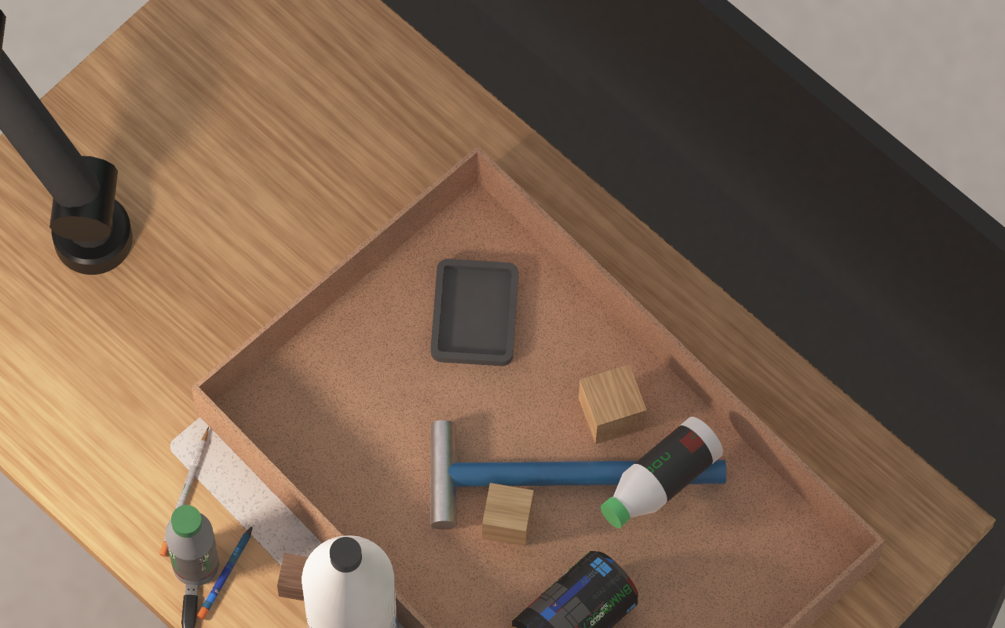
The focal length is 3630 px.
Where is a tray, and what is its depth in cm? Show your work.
Pixel: (474, 312)
Opposite edges: (434, 309), (515, 315)
Span in pixels = sqrt((515 - 434)^2 + (315 - 309)^2) = 81 px
Real span ≈ 8.6 cm
Depth = focal length * real span / span in pixels = 3630 * 8.6 / 81 = 385.4 cm
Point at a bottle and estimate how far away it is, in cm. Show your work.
Pixel: (349, 586)
Opposite edges: (302, 581), (393, 581)
Span in pixels = 393 - 302 = 91 px
Real span ≈ 8.6 cm
Depth = focal length * real span / span in pixels = 3630 * 8.6 / 91 = 343.1 cm
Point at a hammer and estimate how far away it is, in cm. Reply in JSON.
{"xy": [517, 474], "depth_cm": 372.3}
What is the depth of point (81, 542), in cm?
373.0
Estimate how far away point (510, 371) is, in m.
3.79
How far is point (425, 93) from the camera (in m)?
3.92
